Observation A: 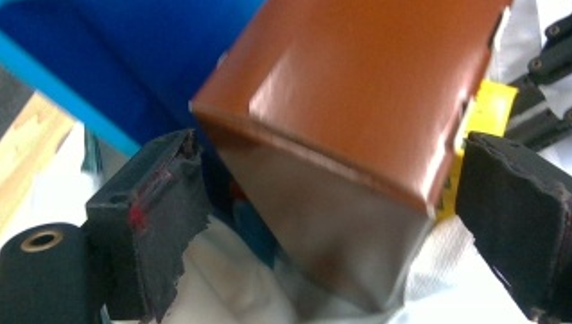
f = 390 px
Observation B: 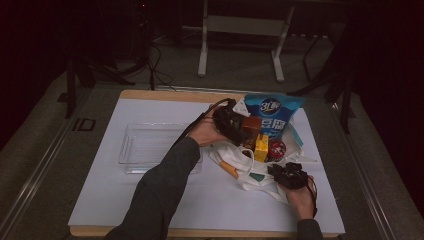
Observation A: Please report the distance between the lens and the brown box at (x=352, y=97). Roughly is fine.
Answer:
8 cm
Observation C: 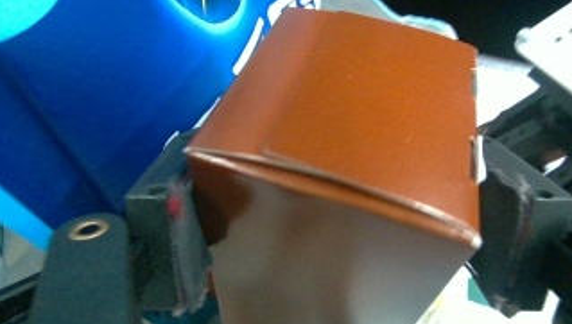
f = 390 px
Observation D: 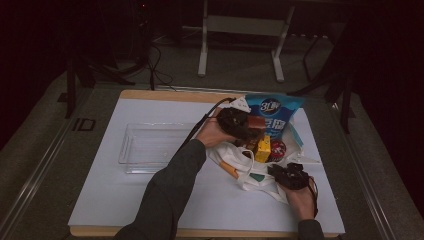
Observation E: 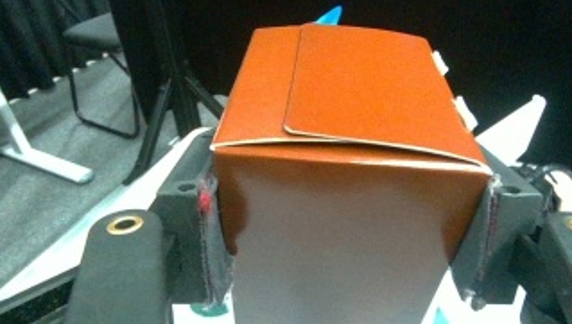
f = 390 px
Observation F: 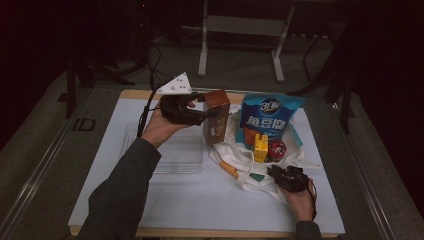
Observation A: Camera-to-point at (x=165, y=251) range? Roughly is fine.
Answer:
8 cm
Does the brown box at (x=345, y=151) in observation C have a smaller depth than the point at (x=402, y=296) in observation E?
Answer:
yes
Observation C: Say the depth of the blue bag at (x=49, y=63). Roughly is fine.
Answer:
7 cm
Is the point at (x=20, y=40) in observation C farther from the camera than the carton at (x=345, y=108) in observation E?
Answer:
no
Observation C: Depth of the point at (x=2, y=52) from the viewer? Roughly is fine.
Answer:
6 cm
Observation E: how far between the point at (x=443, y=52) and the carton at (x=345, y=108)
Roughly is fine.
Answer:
111 cm
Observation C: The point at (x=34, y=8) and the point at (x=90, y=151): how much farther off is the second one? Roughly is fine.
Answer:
2 cm
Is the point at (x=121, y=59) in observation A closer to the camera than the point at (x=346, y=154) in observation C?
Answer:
no
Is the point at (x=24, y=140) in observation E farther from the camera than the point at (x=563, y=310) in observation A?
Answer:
yes
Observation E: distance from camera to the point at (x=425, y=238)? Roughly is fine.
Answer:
9 cm
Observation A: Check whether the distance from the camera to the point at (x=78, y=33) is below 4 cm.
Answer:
no
